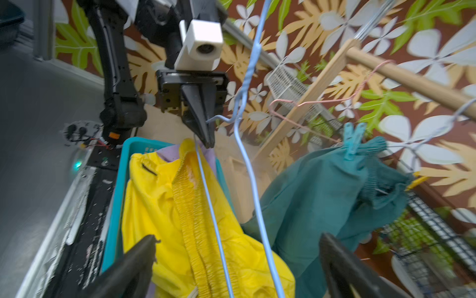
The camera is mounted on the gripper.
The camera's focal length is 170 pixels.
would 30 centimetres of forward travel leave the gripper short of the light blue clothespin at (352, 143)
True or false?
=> false
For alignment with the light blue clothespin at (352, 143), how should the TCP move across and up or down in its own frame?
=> 7.0 inches to the right, 0.8 inches down
